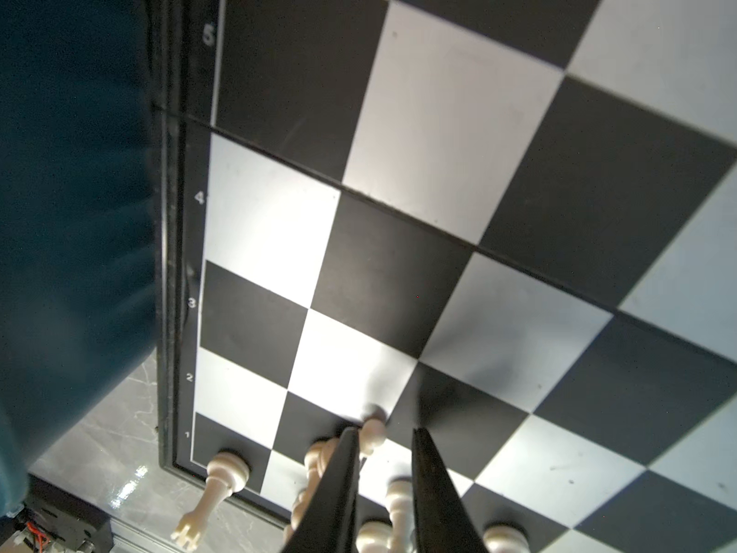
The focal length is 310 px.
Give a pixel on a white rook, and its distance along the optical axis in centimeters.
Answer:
(225, 473), 13.5 centimeters

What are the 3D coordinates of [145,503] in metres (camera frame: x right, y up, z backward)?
(-0.159, -0.153, -0.236)

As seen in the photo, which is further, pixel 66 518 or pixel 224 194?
pixel 66 518

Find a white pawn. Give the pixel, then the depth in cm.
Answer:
(373, 431), 10.5 cm

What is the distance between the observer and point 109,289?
101 millimetres

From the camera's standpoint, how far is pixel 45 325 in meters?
0.084

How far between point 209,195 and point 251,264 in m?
0.021

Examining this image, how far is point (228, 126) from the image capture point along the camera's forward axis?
78 millimetres

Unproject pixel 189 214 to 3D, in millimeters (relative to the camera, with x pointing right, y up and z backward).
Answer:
(-52, 17, -93)

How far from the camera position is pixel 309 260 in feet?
0.288

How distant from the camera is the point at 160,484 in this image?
0.217m

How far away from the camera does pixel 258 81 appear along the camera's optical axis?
7.2cm

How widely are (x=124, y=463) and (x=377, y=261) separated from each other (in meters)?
0.245

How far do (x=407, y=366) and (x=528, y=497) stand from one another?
6.1 centimetres

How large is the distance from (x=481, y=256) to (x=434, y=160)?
0.080 feet

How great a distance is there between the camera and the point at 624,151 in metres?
0.058

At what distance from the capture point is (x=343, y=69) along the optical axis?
0.216 feet

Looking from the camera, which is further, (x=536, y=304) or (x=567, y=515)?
(x=567, y=515)

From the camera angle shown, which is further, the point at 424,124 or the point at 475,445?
the point at 475,445
